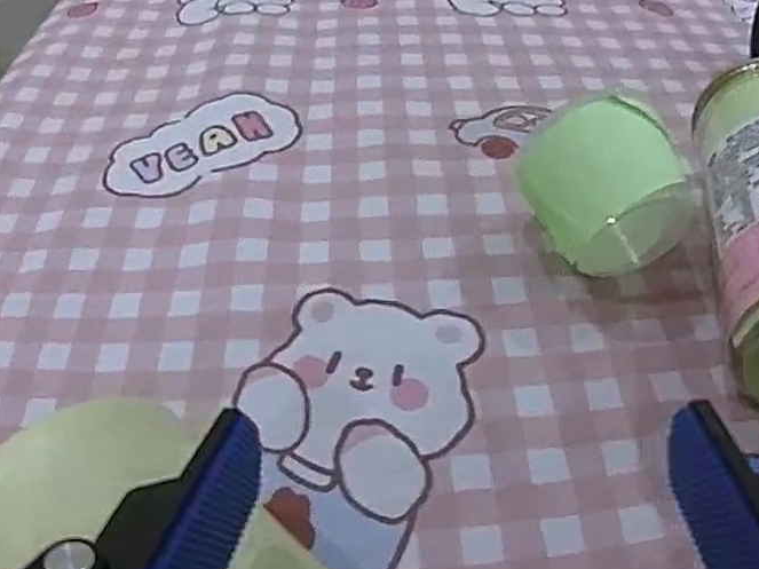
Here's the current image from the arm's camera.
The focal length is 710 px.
### If the hand sits mid-frame, which side of it, right or left, has less room to spare because of the light green cup?
(a) right (b) left
a

### Which half, top or bottom, does the light green cup occupy after the frame is given a three-quarter turn clockwise?
(a) top (b) bottom
a

